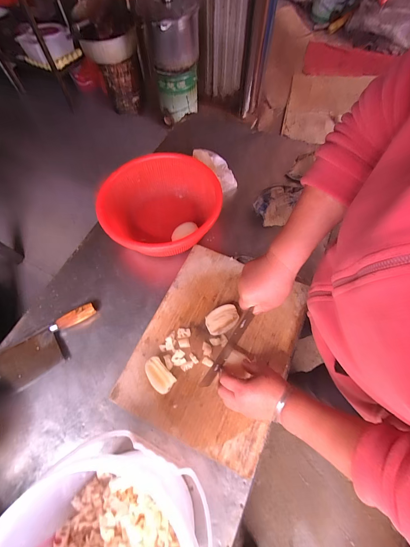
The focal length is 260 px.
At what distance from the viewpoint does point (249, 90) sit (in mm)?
1656

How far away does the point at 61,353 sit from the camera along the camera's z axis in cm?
56.3

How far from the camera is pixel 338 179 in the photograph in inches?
13.56

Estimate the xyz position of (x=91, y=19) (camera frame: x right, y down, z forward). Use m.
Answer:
(-0.601, -1.341, 1.353)

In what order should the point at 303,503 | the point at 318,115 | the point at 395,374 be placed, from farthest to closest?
the point at 318,115
the point at 303,503
the point at 395,374

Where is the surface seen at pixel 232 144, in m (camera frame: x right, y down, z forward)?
(0.086, -0.415, 0.830)

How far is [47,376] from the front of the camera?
54.2 centimetres

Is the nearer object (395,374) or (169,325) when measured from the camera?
(395,374)

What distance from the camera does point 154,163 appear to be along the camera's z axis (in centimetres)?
69.3

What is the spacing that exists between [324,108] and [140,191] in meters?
1.79

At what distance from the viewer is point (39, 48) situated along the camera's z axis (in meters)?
1.54

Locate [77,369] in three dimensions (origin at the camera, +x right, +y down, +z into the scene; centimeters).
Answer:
(-27.6, 20.6, 55.3)

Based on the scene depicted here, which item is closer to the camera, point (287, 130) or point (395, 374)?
point (395, 374)

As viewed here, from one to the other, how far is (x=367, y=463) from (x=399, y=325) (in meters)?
0.19

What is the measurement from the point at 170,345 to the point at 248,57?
1798 mm

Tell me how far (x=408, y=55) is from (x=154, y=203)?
58.5cm

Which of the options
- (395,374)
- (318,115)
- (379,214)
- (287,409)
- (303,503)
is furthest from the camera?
(318,115)

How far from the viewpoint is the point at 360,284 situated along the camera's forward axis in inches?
9.48

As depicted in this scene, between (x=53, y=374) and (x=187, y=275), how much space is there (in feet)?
1.17

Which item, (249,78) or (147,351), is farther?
(249,78)

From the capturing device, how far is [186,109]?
162.4 cm

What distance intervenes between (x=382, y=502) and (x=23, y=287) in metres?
1.55

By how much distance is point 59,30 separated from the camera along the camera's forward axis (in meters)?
1.59
